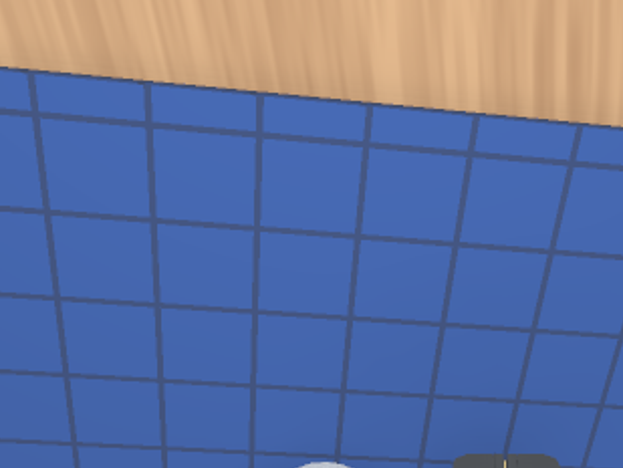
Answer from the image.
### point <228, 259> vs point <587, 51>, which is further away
Point <228, 259>.

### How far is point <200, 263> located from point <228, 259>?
0.5 centimetres.

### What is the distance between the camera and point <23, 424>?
16.6 centimetres.

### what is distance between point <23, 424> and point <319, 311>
6.4 centimetres.

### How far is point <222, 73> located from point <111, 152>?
2.2 centimetres.

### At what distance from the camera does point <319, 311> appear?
14.9 centimetres.

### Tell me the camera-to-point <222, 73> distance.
13.0 centimetres.

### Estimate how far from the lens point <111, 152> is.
13.6 centimetres.

